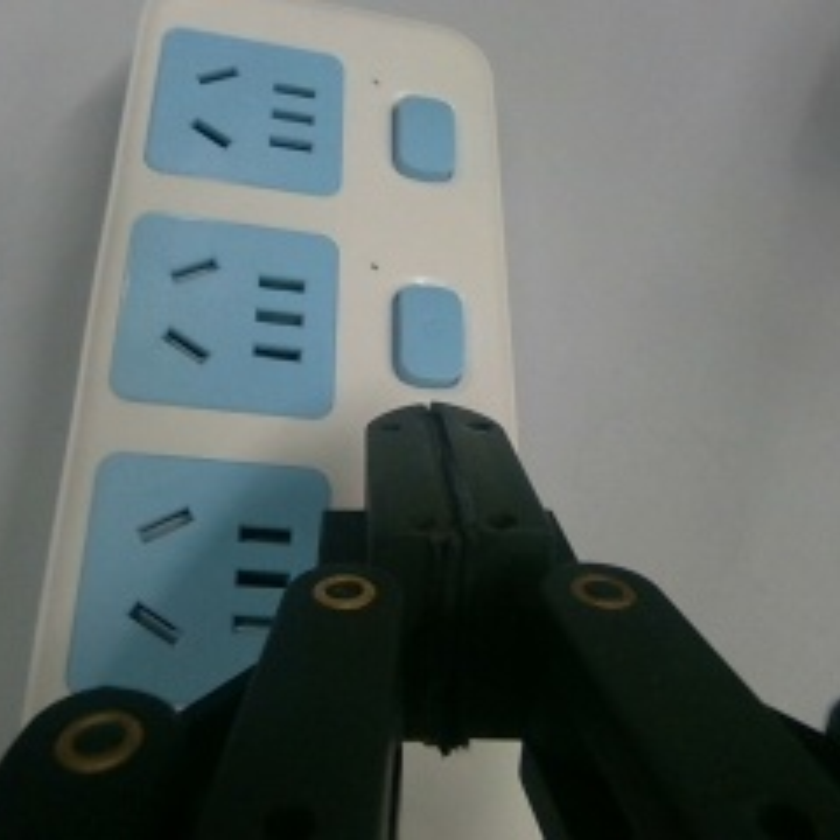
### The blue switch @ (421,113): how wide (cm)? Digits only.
1.2

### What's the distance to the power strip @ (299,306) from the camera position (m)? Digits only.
0.124

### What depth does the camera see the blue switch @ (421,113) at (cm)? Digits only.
14.3

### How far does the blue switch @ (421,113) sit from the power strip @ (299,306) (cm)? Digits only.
4.8

